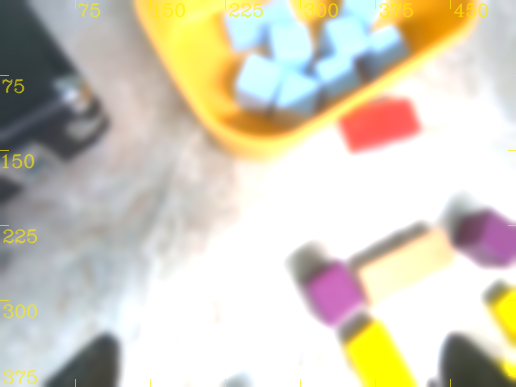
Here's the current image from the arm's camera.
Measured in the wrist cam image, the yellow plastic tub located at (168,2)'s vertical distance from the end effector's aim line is 67 millimetres up.
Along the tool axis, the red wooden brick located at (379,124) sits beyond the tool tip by 197 millimetres.
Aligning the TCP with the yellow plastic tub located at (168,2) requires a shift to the left.
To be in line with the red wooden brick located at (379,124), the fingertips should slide 83 millimetres to the right.
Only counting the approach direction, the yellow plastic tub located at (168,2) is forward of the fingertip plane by 228 millimetres.
